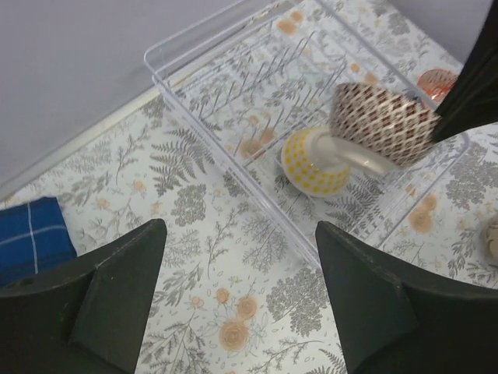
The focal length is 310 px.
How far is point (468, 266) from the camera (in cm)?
51.0
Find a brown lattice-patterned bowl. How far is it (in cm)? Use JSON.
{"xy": [374, 117], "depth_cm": 26.3}
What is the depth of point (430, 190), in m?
0.547
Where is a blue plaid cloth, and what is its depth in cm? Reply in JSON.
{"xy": [35, 241], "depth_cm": 39.9}
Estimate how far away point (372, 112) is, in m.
0.263
